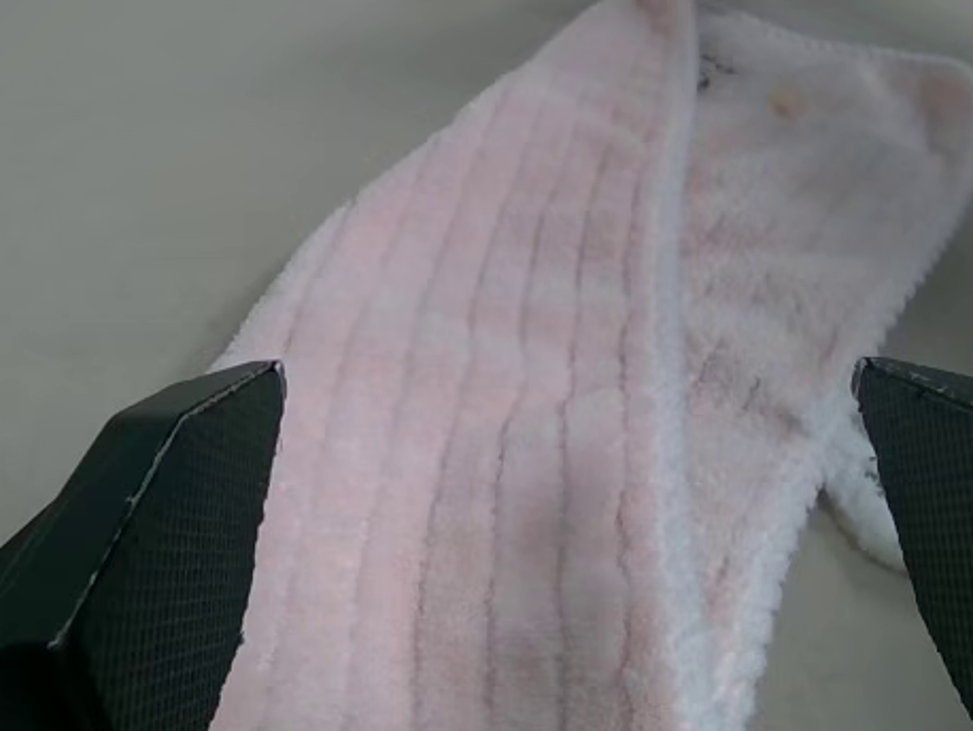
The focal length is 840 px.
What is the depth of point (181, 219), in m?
0.233
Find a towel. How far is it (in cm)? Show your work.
Position in the image: (572, 338)
Edge pixels: (251, 312), (804, 518)
Size in pixels = sqrt((804 - 251)^2 + (518 - 312)^2) = 590 px
Actual size ≈ 12.5 cm
Depth = focal length * actual size / size in pixels = 840 * 12.5 / 590 = 17.8 cm
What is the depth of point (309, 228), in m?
0.236
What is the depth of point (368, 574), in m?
0.146
